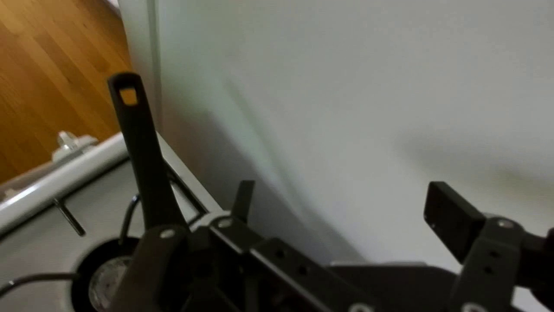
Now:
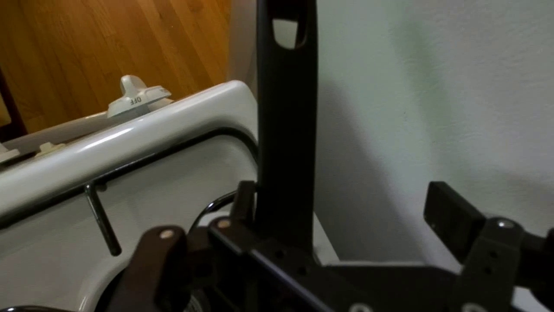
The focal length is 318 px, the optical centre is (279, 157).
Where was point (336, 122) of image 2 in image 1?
[218, 138]
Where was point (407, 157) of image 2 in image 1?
[255, 147]
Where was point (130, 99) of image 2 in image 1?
[68, 146]
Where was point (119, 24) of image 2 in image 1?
[26, 93]
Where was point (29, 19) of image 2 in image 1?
out of view
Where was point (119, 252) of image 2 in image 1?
[83, 233]
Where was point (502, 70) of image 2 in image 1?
[263, 94]
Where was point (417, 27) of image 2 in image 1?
[230, 77]
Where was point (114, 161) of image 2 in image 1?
[67, 186]
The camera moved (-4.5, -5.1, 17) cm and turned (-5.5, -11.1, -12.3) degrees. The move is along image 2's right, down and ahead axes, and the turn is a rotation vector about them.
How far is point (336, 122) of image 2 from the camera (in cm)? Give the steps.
Match in image 1: (218, 138)
Lens distortion: small
Without the rotation = (218, 138) rotated by (5.5, 11.1, 12.3) degrees = (288, 102)
Parallax in x = 288 - 336 = -48 px
Pixels from centre = 288 - 279 = 9 px
Depth = (focal length * move right - pixels from centre * move ahead) / parallax = (318 * (-4.5) - 9 * 17) / (-48) = (-1431 - 153) / (-48) = -1584 / (-48) = 33.0 cm
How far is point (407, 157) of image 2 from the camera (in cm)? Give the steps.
Match in image 1: (255, 147)
Lens distortion: small
Without the rotation = (255, 147) rotated by (5.5, 11.1, 12.3) degrees = (323, 118)
Parallax in x = 323 - 407 = -84 px
Pixels from centre = 323 - 279 = 44 px
Depth = (focal length * move right - pixels from centre * move ahead) / parallax = (318 * (-4.5) - 44 * 17) / (-84) = (-1431 - 748) / (-84) = -2179 / (-84) = 25.9 cm
